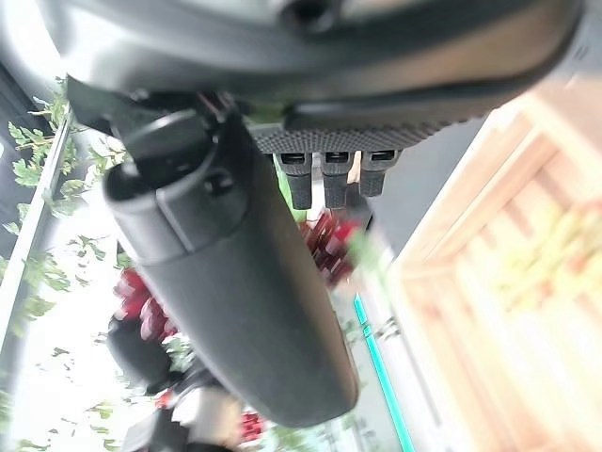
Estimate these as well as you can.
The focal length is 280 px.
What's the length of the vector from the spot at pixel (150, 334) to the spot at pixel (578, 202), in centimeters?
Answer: Roughly 47.8cm in a straight line.
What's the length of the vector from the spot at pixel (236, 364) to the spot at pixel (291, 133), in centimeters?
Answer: Roughly 5.5cm in a straight line.
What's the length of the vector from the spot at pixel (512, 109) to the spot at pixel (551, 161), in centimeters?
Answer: Roughly 13.6cm in a straight line.
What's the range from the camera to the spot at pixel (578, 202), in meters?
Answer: Close to 0.324m.
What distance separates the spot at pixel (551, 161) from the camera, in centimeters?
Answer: Approximately 35.0cm.
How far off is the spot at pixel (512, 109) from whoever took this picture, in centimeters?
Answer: The spot at pixel (512, 109) sits about 27.4cm away.
